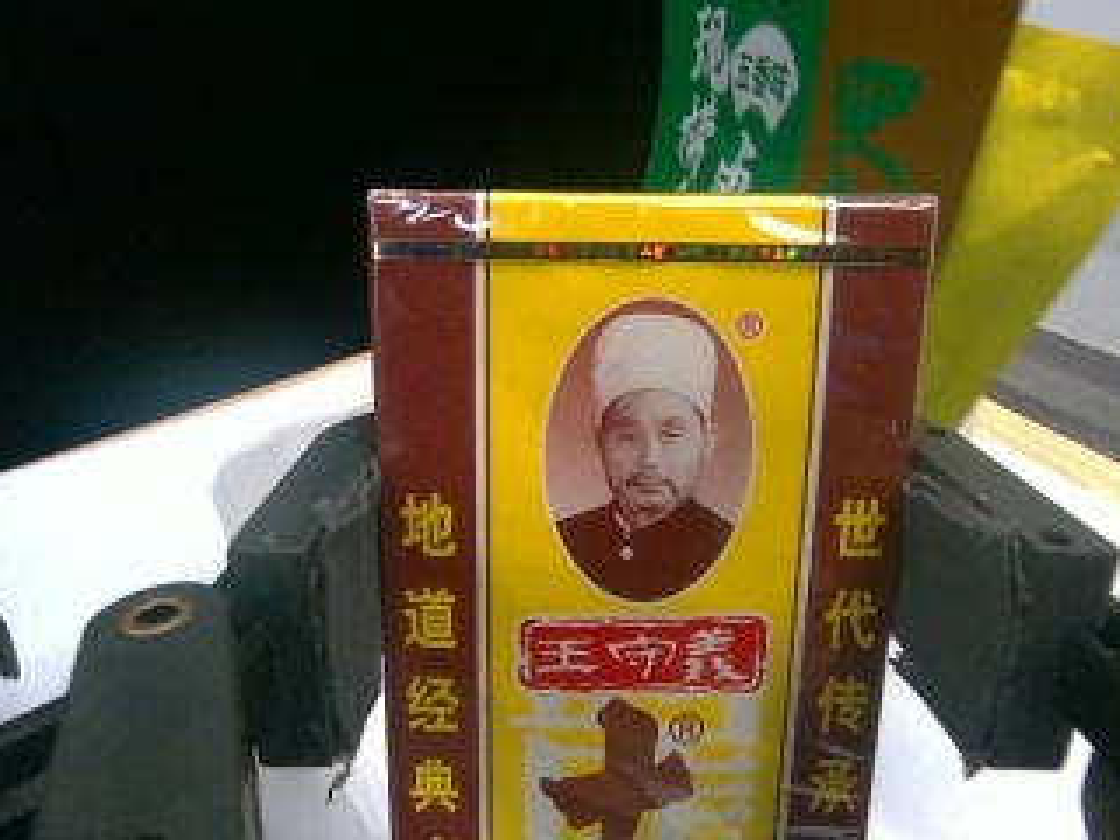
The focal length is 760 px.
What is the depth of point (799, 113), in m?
0.170
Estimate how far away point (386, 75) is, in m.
1.150
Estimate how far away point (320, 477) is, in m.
0.080
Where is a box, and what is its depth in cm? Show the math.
Position in the image: (649, 348)
Endpoints: (385, 513), (896, 520)
Size in pixels = √((896 - 385)² + (520 - 513)²) = 511 px
Real size ≈ 5.6 cm
Depth = focal length · real size / size in pixels = 760 · 5.6 / 511 = 8.3 cm
